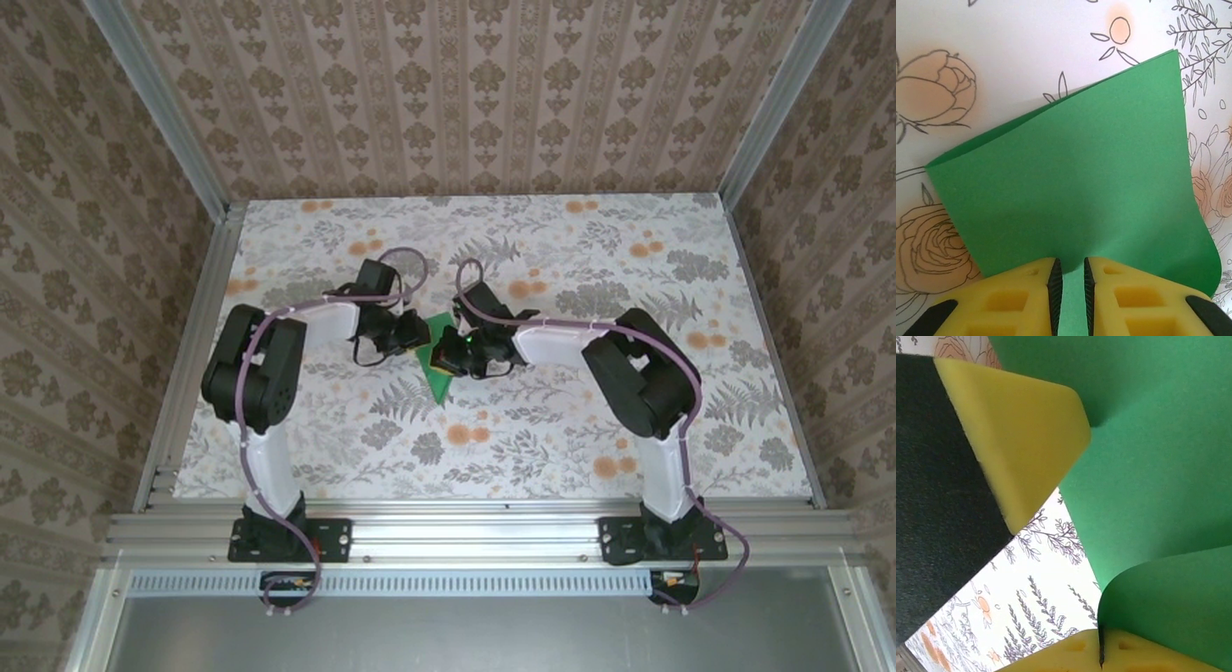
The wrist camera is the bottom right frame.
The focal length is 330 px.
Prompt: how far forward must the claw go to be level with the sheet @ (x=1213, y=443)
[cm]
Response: 0.6 centimeters

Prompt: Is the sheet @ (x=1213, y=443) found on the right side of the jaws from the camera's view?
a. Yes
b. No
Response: a

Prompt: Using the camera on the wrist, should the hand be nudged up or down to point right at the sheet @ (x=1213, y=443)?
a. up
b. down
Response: a

